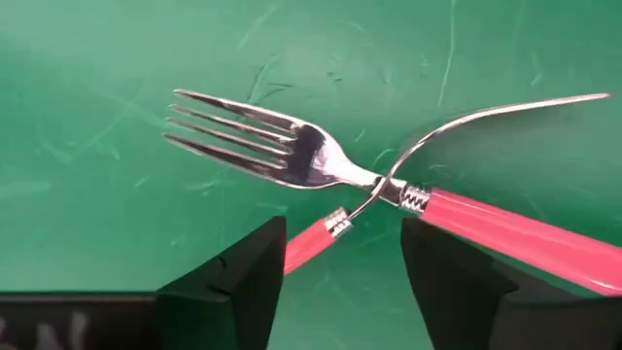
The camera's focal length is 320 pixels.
- Looking at this frame, how far are the fingertips from the fork at (263,146)? Tell me briefly.
- Measured from the fingertips, the fork at (263,146) is 5.3cm away.
- Tell me the up/down offset of the pink-red handle at (515,238) relative to the end effector's line of sight in the wrist image. Use a full sentence.
- In the wrist view, the vertical jog that puts the tool tip in line with the pink-red handle at (515,238) is 0.3cm down.
- In this picture, the pink-red handle at (515,238) is left of the gripper or right? Use a full sentence.
- Relative to the gripper, the pink-red handle at (515,238) is on the right.
